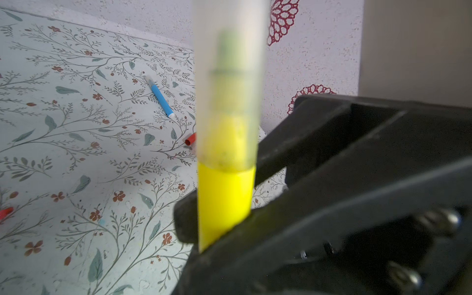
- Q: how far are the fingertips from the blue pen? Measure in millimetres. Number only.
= 387
